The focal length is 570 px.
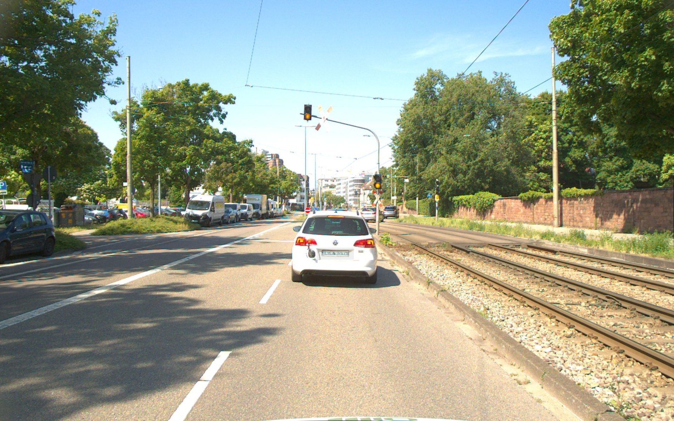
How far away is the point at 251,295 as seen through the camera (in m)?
9.72

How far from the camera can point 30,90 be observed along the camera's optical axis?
18181mm

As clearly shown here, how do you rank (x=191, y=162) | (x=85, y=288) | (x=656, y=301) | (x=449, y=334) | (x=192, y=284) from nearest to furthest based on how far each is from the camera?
1. (x=449, y=334)
2. (x=656, y=301)
3. (x=85, y=288)
4. (x=192, y=284)
5. (x=191, y=162)

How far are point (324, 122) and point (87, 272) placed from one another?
683 inches

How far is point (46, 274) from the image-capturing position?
13363 mm

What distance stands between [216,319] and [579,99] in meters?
24.0

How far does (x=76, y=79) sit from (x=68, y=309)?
1503 centimetres

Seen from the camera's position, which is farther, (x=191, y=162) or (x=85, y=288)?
(x=191, y=162)

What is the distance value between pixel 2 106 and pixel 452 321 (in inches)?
699

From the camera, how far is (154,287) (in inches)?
412

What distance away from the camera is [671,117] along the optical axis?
24041mm

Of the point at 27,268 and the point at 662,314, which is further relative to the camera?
the point at 27,268

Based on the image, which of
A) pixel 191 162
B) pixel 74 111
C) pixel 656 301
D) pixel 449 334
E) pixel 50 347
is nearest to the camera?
pixel 50 347

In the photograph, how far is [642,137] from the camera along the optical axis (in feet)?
80.1

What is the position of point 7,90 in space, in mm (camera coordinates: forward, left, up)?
(18297, 10828, 3592)

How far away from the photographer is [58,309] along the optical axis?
8099 mm

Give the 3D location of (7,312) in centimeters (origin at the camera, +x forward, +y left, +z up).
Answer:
(793, 469, -140)

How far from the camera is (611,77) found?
21.5m

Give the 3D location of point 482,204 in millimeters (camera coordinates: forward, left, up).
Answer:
(54078, -13309, 296)

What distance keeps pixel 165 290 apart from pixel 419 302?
4.53 meters

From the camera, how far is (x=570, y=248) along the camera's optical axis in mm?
20417

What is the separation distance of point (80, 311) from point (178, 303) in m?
1.36

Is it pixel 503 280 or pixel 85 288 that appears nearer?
pixel 85 288
